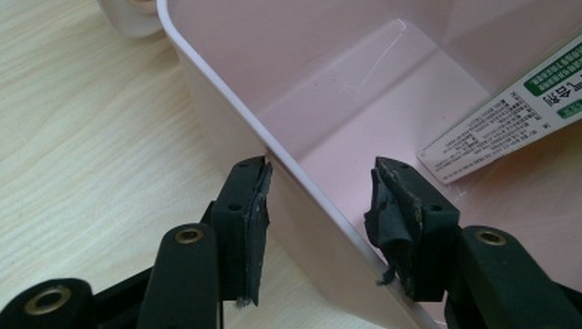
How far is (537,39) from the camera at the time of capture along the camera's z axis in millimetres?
215

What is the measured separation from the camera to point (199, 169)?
0.21m

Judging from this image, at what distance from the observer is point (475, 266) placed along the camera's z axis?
0.06 m

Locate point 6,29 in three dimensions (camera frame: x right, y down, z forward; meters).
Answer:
(-0.202, -0.096, 0.232)

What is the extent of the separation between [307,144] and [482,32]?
0.16m

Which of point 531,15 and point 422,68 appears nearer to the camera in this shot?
point 531,15

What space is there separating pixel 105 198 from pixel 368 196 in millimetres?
169

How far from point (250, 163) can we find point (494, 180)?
209 mm

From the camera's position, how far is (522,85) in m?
0.14

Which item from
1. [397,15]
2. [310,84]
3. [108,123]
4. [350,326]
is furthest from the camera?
[397,15]

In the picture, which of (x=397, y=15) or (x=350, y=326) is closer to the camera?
(x=350, y=326)

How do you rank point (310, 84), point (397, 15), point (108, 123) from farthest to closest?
point (397, 15) → point (310, 84) → point (108, 123)

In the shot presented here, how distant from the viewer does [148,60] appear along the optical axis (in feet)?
0.78

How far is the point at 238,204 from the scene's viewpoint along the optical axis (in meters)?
0.07

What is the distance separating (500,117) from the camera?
16.2 cm

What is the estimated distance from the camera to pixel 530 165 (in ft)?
0.70

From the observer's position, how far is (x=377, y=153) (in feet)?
0.77

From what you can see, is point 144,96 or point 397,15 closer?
point 144,96

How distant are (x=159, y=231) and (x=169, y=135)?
0.210 ft

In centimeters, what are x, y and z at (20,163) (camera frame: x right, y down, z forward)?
(-16.9, 0.0, 20.2)

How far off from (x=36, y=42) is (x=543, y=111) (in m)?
0.31

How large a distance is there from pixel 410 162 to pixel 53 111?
0.25m

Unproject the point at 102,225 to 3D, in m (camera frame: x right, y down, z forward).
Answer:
(-0.114, 0.037, 0.195)
